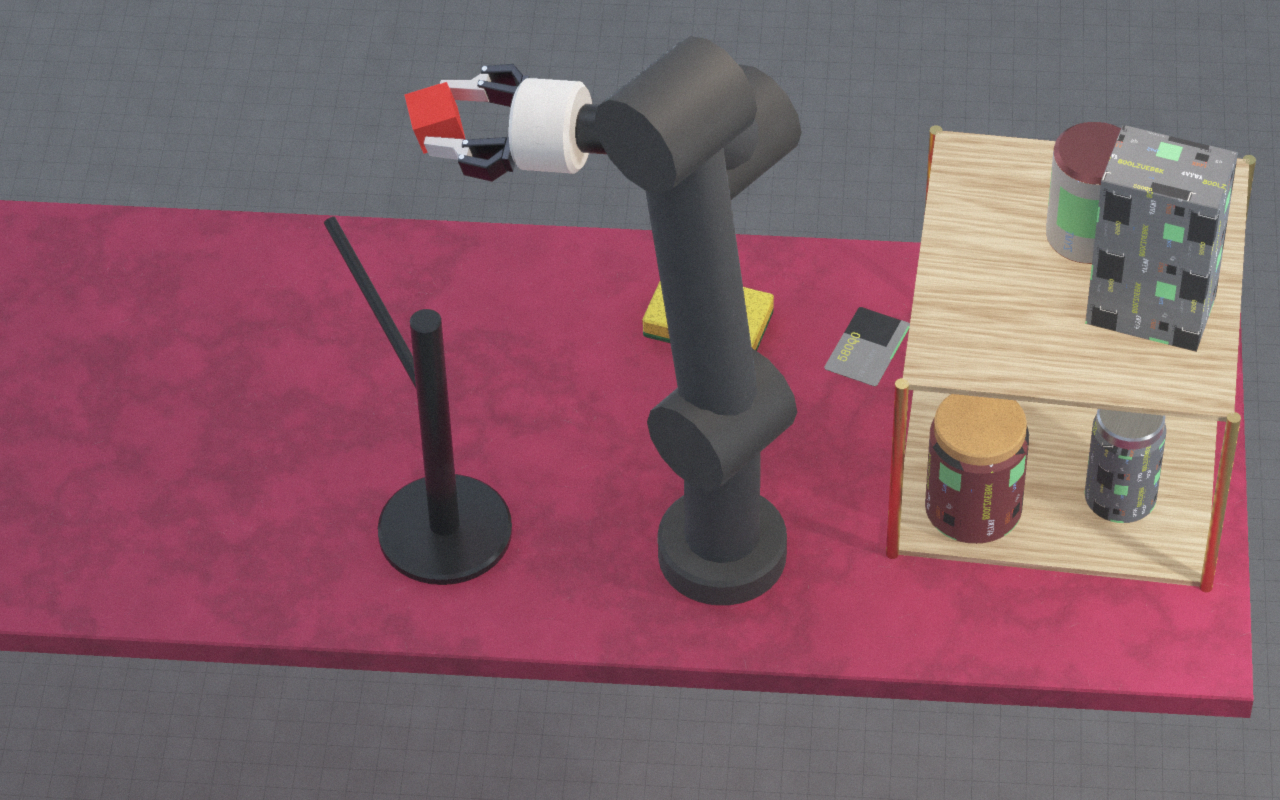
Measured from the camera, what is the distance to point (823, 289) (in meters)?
3.578

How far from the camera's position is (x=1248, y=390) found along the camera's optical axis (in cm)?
437.7

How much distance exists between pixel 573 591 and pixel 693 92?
1.932ft

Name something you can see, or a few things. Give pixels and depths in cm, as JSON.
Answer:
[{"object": "block", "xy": [434, 114], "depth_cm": 324.4}, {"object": "jar", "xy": [976, 468], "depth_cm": 328.5}]

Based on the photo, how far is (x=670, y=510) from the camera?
336.4cm

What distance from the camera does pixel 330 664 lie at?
3.331m

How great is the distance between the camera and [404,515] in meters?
3.393

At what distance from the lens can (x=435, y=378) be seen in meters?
3.209

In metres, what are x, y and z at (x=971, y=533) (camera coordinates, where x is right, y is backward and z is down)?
(0.298, -3.351, 0.120)

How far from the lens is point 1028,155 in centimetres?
335.9

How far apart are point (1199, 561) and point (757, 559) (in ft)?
1.308

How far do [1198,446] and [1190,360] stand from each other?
253 mm

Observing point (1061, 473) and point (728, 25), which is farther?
point (728, 25)

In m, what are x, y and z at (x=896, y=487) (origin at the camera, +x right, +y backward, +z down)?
(0.226, -3.289, 0.077)

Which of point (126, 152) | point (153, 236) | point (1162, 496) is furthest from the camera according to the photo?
point (126, 152)

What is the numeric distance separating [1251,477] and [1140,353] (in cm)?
112.8

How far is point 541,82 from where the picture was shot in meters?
3.222

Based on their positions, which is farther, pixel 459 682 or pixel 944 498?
pixel 459 682
